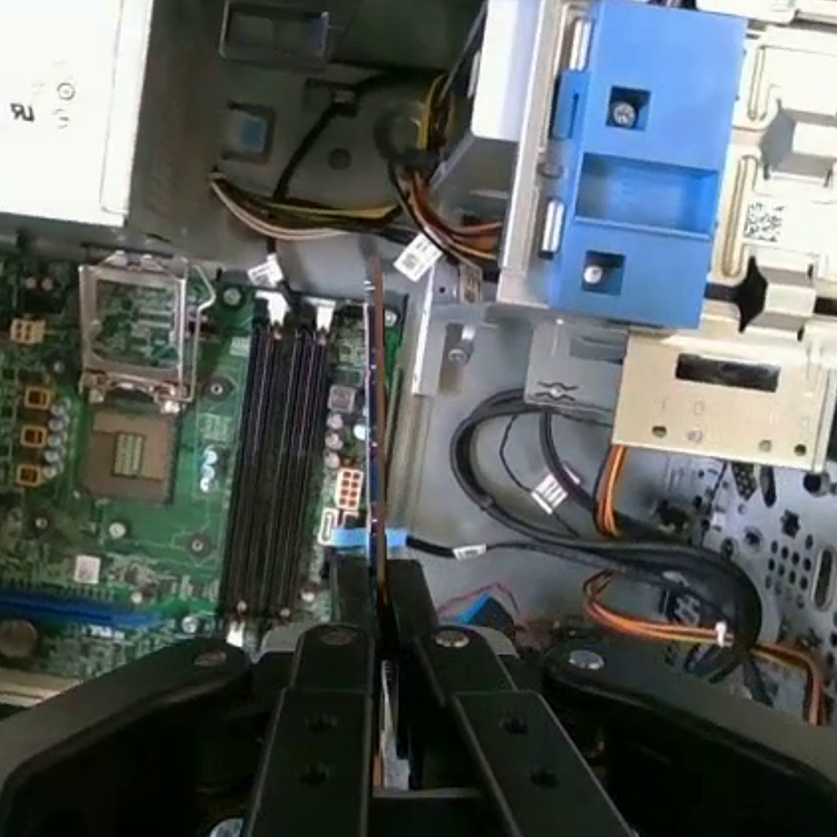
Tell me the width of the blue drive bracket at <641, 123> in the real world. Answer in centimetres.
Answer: 4.2 centimetres
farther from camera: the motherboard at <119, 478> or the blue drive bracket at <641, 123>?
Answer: The motherboard
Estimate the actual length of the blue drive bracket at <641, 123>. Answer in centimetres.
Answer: 8.1 centimetres
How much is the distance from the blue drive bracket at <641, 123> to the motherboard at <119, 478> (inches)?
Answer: 10.5 inches
